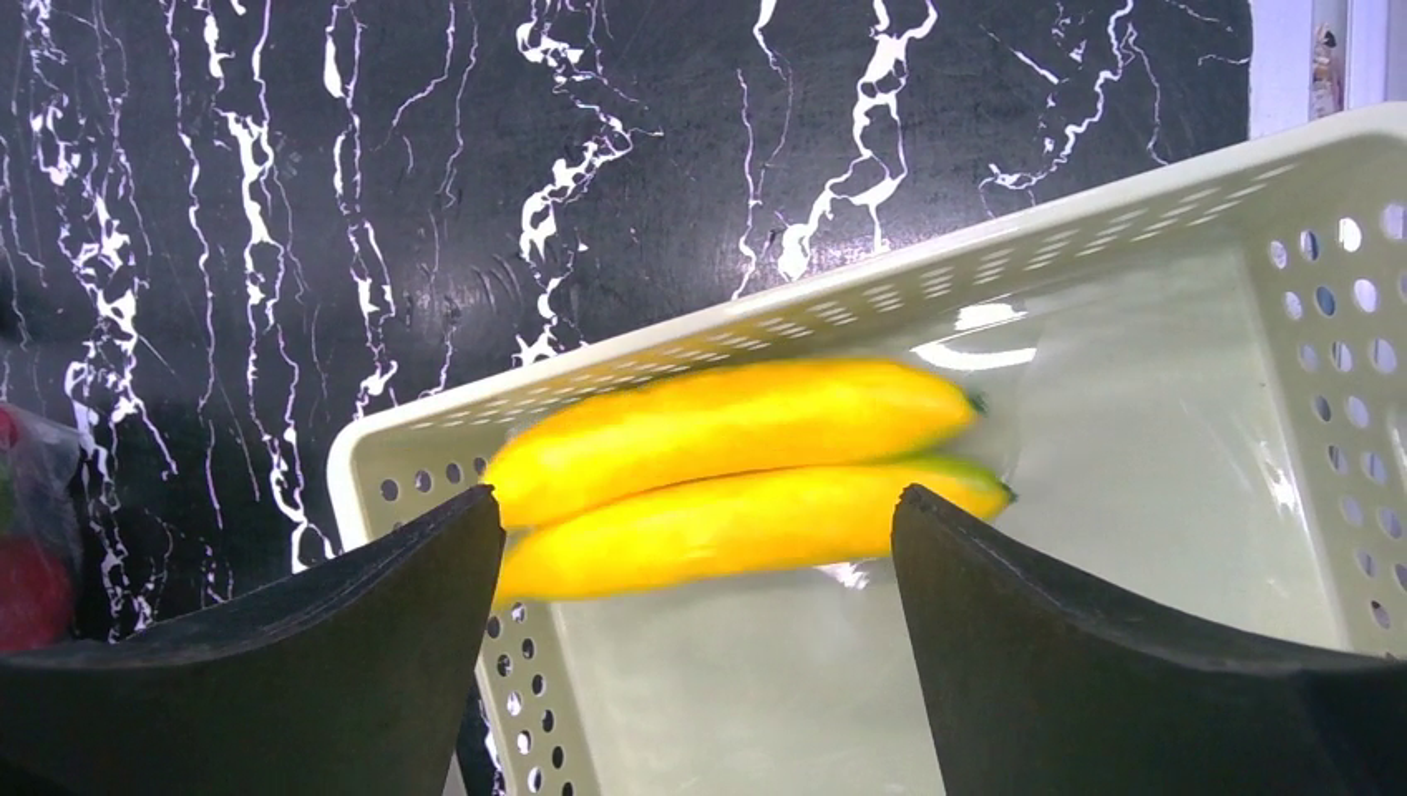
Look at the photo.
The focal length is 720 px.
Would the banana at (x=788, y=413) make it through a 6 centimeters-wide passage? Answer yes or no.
Yes

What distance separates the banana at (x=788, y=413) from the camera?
The camera is 8.2 inches from the banana at (x=788, y=413).

